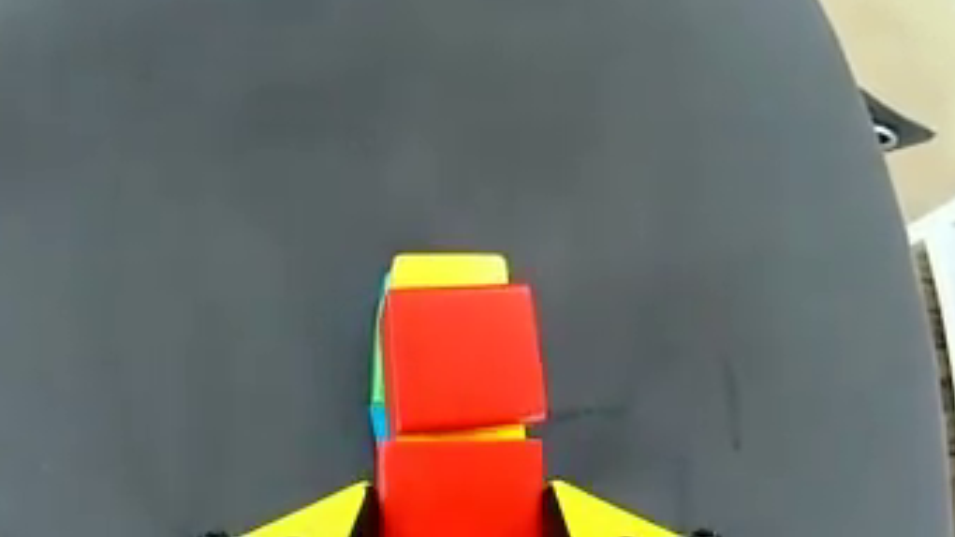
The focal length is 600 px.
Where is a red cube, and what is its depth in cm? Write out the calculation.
Location: (459, 344)
Edges: (387, 362), (541, 354)
Apparent size = sqrt((541 - 387)^2 + (362 - 354)^2) = 154 px
Actual size: about 2.9 cm
Depth = focal length * actual size / apparent size = 600 * 2.9 / 154 = 11.3 cm
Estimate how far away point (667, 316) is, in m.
0.260
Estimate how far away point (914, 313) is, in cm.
29.8
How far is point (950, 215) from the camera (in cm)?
114.9
